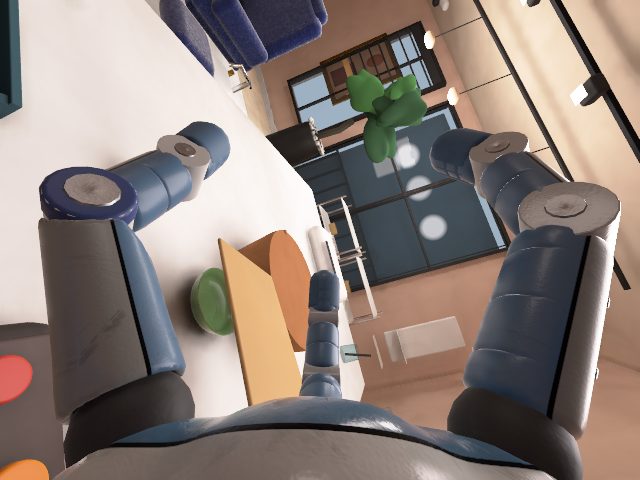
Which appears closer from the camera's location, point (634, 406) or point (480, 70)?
point (634, 406)

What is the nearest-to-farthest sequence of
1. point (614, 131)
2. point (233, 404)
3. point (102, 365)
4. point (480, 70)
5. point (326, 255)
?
1. point (102, 365)
2. point (233, 404)
3. point (326, 255)
4. point (614, 131)
5. point (480, 70)

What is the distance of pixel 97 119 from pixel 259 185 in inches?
31.16

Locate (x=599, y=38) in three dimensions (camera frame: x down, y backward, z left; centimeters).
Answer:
(-138.7, -194.0, -192.4)

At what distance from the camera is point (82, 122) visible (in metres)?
0.54

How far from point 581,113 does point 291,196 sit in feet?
8.04

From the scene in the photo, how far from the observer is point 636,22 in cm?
168.9

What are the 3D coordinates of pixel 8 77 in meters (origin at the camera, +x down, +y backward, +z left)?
(-0.229, -0.397, 0.439)

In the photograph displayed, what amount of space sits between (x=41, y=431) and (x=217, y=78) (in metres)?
2.66

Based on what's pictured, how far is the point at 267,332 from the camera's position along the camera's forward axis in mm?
542

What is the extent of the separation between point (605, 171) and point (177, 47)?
118.87 inches

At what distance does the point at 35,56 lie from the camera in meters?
0.49

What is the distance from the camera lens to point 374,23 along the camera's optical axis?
4677 mm

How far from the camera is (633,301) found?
2348 mm

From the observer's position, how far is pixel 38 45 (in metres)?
0.50

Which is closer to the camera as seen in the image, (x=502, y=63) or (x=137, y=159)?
(x=137, y=159)

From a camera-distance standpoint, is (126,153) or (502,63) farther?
(502,63)

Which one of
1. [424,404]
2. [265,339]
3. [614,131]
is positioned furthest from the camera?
[424,404]

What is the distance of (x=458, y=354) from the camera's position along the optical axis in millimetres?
3669

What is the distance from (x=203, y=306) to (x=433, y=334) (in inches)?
124.44

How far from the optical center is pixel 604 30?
1.89 metres

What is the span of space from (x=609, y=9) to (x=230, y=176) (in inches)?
103.96

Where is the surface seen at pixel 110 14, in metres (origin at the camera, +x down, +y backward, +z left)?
(-0.562, -0.703, 0.522)
